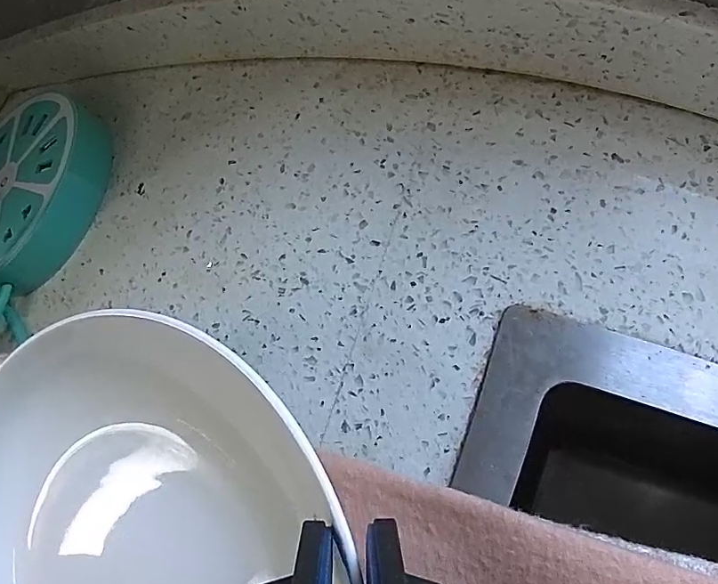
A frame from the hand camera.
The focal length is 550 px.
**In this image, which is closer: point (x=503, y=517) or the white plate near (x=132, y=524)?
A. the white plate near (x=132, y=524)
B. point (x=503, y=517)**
B.

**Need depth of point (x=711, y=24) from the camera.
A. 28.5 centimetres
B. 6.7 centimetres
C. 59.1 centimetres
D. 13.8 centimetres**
D.

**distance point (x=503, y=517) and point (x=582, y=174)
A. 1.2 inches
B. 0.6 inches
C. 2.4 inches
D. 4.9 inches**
D.

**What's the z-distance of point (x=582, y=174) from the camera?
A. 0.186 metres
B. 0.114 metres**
A.

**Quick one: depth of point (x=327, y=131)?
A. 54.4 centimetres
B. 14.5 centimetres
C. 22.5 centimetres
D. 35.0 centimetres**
C.

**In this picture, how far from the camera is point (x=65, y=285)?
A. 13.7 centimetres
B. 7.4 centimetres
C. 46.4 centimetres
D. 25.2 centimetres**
D.

